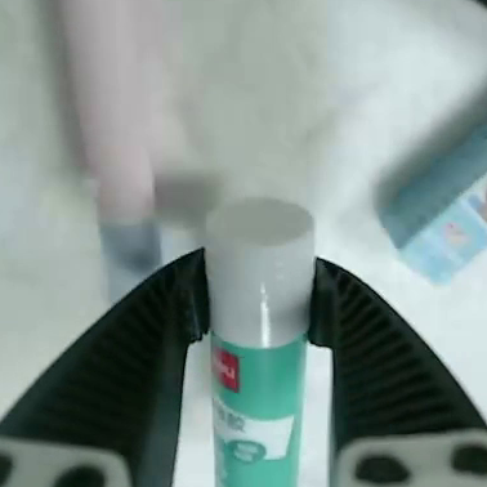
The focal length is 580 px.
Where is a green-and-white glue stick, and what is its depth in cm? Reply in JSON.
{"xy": [260, 238], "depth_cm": 11.6}
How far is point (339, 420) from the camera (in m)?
0.09
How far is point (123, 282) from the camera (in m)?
0.14
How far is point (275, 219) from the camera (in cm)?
12.1
